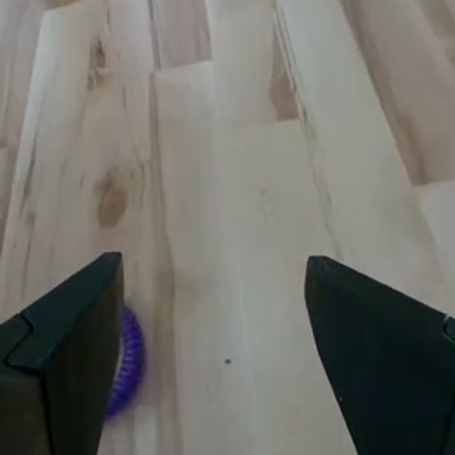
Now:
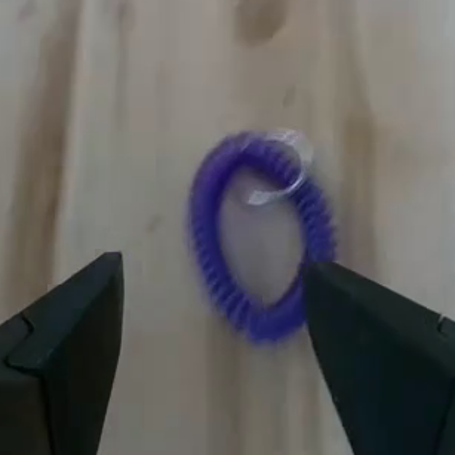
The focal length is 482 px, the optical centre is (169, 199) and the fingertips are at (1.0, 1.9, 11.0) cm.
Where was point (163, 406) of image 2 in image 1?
out of view
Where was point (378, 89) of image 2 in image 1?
[179, 249]
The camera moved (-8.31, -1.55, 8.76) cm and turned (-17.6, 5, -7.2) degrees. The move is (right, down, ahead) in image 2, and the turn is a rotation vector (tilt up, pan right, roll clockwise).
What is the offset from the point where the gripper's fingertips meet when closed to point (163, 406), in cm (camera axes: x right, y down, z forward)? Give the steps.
Same point in image 1: out of view, so can't triangulate
Estimated depth ≈ 13.6 cm
Right of the camera = (x - centre x) · depth / focal length = (163 - 169) · 13.6 / 482 = -0.2 cm
Down from the camera = (y - centre y) · depth / focal length = (406 - 199) · 13.6 / 482 = 5.8 cm
Offset = (right, down, depth) - fingertips = (-0.2, 5.8, 13.6) - (1.0, 1.9, 11.0) = (-1.2, 3.9, 2.6) cm
Would closing now pinch that exact spot? no
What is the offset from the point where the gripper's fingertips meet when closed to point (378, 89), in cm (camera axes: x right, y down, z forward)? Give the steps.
Same point in image 1: (179, 249)
Lens distortion: small
With the camera's turn undone = (179, 249) rotated by (17.6, -5, 7.2) degrees = (140, 98)
Disparity in x = 140 - 378 = -238 px
Pixels from centre = 140 - 169 = -29 px
Depth = (focal length · move right - pixels from centre · move ahead) / disparity = (482 · (-8.31) - (-29) · 8.76) / (-238) = (-4005.42 - (-254.04)) / (-238) = -3751.38 / (-238) = 15.8 cm
Right of the camera = (x - centre x) · depth / focal length = (378 - 169) · 15.8 / 482 = 6.9 cm
Down from the camera = (y - centre y) · depth / focal length = (89 - 199) · 15.8 / 482 = -3.6 cm
Offset = (right, down, depth) - fingertips = (6.9, -3.6, 15.8) - (1.0, 1.9, 11.0) = (5.9, -5.5, 4.8) cm
Would closing now pinch that exact spot? no
